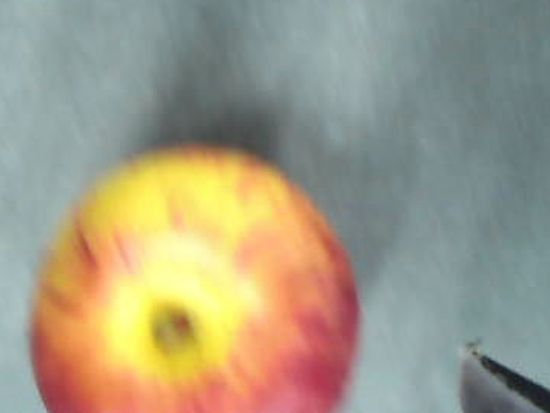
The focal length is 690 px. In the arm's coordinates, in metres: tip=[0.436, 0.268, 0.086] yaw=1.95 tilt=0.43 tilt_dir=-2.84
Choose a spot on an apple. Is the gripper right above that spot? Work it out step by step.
Apple: at (196, 321)
Going straight down, the gripper lands at: (229, 367)
Gap right in the image: about -0.007 m
Gap up in the image: about 0.008 m
Image right, in the arm's axes = (cos(yaw), sin(yaw)) = (cos(1.95), sin(1.95)) = (-0.370, 0.929)
Image up, in the arm's axes = (-sin(yaw), cos(yaw)) = (-0.929, -0.370)
Move = gap right * image right + gap up * image up = -0.007 * (-0.370, 0.929) + 0.008 * (-0.929, -0.370) = (-0.005, -0.009) m
New position = tip + move = (0.436, 0.268) + (-0.005, -0.009) = (0.431, 0.259) m
Length of the move = sqrt((-0.005)^2 + (-0.009)^2) = 0.010 m
Lined up (within 0.02 m)? 0.010 < 0.02, so yes
